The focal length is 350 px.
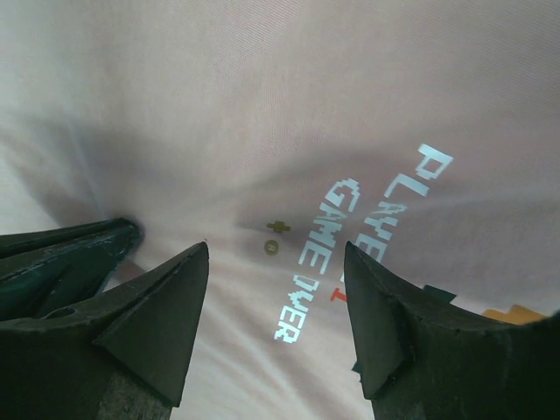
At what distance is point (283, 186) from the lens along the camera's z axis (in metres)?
0.15

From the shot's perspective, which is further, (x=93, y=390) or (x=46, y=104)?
(x=46, y=104)

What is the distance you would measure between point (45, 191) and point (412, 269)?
215 mm

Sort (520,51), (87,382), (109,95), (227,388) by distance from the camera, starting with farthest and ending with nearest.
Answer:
1. (227,388)
2. (109,95)
3. (520,51)
4. (87,382)

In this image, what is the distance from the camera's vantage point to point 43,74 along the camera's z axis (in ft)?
0.55

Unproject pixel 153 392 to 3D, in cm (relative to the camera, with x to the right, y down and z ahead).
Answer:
(-3.5, 4.8, 8.9)

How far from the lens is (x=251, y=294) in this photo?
0.19m

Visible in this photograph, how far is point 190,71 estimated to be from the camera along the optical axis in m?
0.14

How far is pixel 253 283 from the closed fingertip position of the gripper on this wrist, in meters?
0.04

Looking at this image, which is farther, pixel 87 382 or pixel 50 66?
pixel 50 66

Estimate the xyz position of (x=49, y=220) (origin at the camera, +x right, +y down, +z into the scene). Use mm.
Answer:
(-155, 8, 222)

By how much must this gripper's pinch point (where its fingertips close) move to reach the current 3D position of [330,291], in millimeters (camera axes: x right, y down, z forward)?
(27, 23, 20)

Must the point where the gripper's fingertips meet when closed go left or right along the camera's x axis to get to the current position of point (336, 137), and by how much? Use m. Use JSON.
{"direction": "right", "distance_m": 0.024}

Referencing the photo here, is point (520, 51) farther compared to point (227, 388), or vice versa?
point (227, 388)

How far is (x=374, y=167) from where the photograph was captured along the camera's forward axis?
0.13 m

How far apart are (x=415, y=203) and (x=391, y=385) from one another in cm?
7.5

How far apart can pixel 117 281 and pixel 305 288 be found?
0.13 metres

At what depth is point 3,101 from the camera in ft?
0.61

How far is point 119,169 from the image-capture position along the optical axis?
180 mm

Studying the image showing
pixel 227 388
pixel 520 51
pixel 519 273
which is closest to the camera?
pixel 520 51

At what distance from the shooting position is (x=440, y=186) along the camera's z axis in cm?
12.8

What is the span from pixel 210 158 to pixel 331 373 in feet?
0.46

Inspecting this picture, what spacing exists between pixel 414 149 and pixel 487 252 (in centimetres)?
5.1

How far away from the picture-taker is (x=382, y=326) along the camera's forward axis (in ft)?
0.28

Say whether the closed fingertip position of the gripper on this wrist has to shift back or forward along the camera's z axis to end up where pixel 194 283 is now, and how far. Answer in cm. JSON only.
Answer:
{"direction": "back", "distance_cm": 2.3}

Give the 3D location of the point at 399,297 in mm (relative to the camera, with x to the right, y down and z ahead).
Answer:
(28, 22, 86)

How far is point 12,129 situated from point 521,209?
25.4 cm
